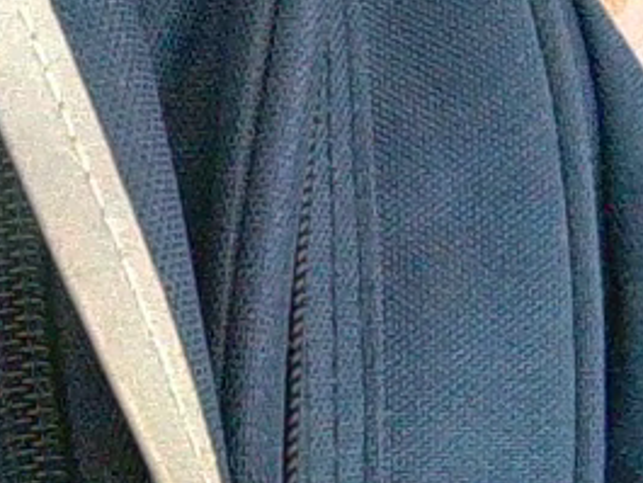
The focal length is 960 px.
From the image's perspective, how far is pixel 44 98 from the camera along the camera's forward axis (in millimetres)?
75

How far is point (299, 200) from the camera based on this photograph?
101mm

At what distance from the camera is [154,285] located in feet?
0.255

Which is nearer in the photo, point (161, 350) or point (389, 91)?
point (161, 350)

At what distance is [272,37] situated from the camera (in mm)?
105

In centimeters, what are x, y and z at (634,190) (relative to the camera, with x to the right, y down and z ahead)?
(4.5, -0.7, 14.2)

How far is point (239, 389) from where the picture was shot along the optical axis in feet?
0.295

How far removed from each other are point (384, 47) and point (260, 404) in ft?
0.170

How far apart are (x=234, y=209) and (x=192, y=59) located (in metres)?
0.021

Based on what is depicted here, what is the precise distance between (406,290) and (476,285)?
1.1 centimetres

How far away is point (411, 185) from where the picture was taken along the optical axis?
0.386ft

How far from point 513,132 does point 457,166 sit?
1.0 cm

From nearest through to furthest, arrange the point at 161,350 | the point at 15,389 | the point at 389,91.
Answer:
the point at 161,350
the point at 15,389
the point at 389,91

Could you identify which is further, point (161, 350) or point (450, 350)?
point (450, 350)

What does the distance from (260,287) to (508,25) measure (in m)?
0.057

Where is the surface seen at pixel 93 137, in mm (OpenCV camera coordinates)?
(-19, -9, 77)

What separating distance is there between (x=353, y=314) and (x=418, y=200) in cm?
2.0

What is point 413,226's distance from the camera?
11.6 cm

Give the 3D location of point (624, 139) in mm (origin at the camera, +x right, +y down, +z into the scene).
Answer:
(43, -15, 142)

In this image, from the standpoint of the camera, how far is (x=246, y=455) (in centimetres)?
8.9

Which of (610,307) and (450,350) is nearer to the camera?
(450,350)

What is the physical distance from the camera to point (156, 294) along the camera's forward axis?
0.254 feet

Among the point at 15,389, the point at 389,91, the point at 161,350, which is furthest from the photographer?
the point at 389,91
